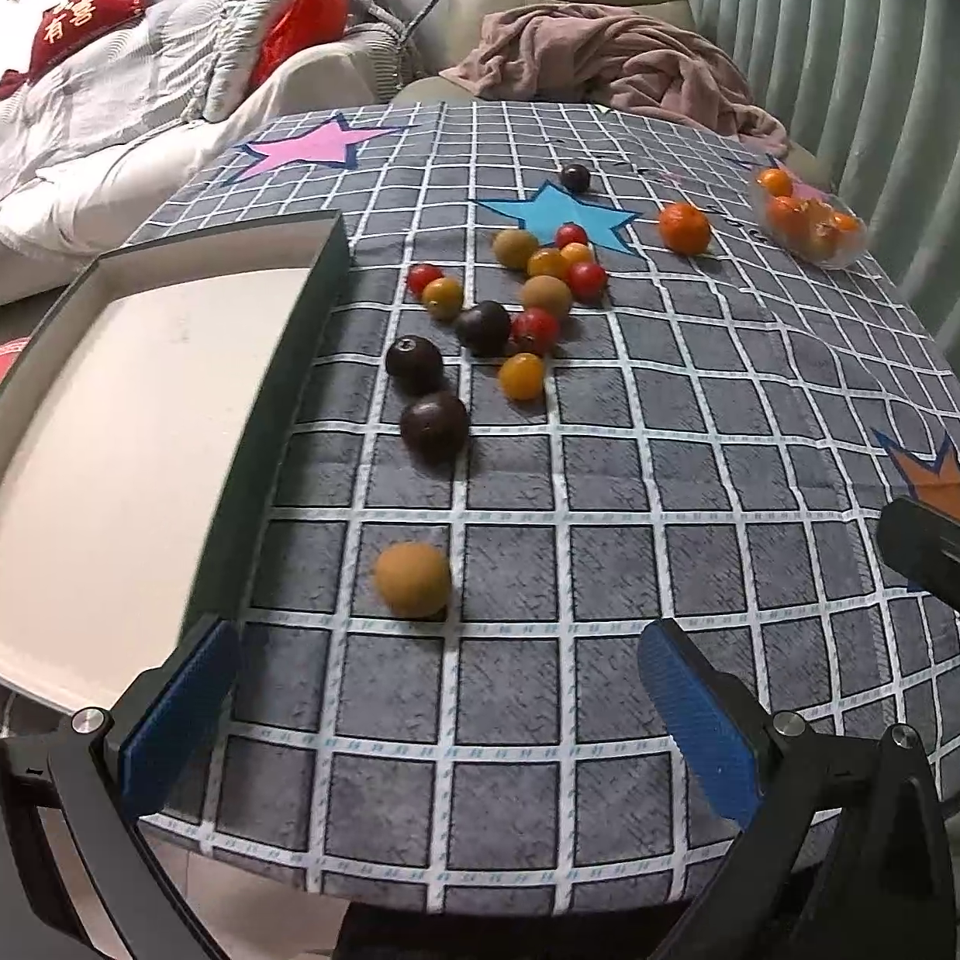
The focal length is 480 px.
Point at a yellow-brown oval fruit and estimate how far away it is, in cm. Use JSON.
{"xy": [412, 576], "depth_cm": 14.9}
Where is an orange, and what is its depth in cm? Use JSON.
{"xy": [683, 226], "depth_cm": 25.8}
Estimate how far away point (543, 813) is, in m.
0.12
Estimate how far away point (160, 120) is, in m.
1.06
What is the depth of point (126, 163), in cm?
85.5
